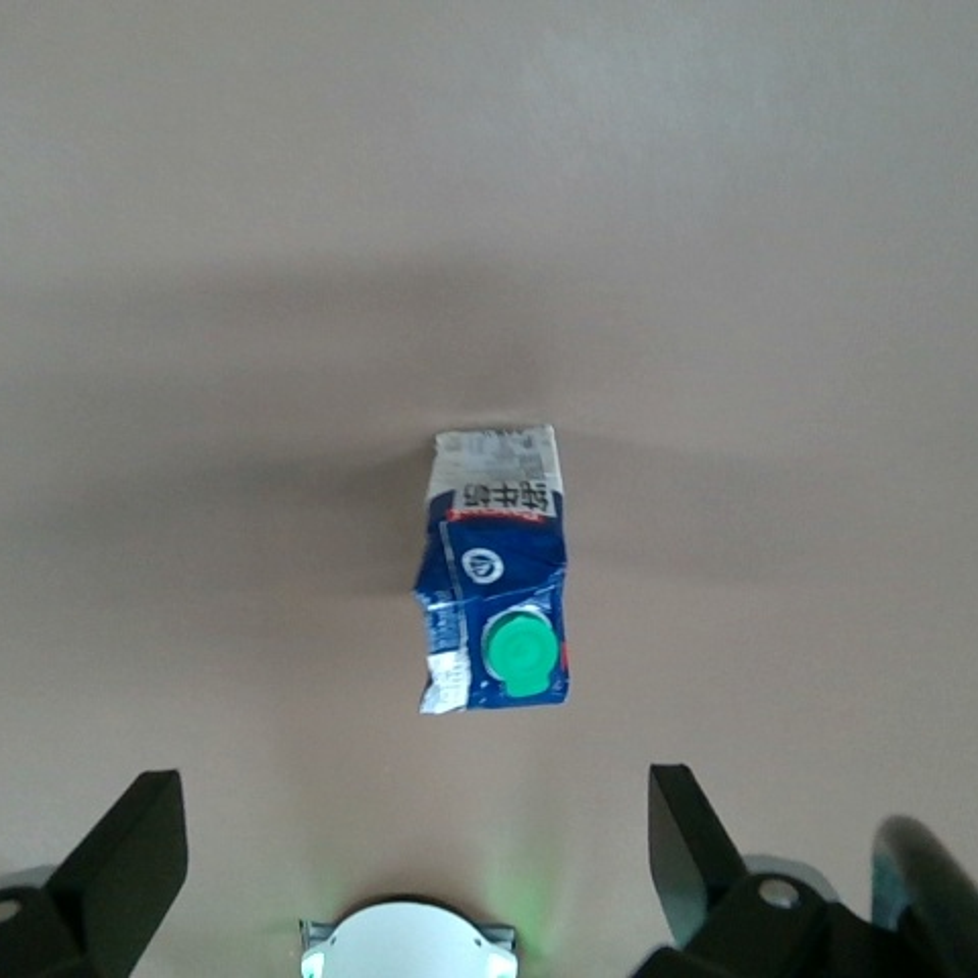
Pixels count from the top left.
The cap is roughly 3.3 centimetres across.
